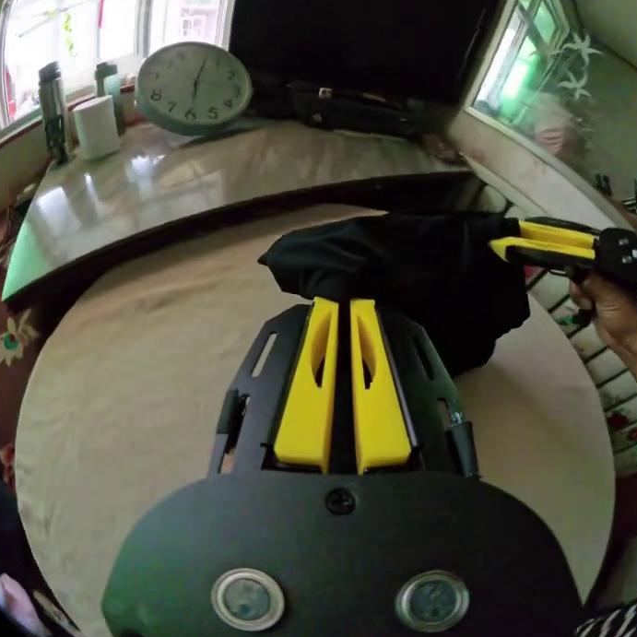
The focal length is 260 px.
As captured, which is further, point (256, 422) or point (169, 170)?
point (169, 170)

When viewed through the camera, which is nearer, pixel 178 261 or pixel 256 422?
pixel 256 422

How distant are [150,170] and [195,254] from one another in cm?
37.0

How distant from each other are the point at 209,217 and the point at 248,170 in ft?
0.72

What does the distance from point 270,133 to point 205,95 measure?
300mm

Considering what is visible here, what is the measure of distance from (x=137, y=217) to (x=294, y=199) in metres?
0.40

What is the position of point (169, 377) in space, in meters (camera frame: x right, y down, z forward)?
(-0.251, 0.100, 0.394)

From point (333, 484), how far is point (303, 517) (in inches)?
0.40

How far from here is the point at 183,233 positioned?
55.1 centimetres

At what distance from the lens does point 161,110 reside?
60.2 centimetres

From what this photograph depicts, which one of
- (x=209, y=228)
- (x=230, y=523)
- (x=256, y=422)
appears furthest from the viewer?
(x=209, y=228)

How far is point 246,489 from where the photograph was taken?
51mm

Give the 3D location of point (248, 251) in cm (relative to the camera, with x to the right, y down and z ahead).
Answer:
(-16.1, -15.1, 57.0)

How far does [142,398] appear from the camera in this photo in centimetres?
36.5

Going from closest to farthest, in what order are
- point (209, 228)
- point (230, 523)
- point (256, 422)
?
1. point (230, 523)
2. point (256, 422)
3. point (209, 228)

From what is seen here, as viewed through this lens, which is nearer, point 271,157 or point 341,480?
point 341,480

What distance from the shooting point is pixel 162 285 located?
0.48m

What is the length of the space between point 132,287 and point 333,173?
0.63m

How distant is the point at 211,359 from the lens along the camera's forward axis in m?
0.42

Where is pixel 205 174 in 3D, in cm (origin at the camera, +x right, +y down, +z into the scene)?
(-32.4, -39.0, 62.0)

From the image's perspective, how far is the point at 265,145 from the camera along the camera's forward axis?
771mm

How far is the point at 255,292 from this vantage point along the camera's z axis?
0.51m

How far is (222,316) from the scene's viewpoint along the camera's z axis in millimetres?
472
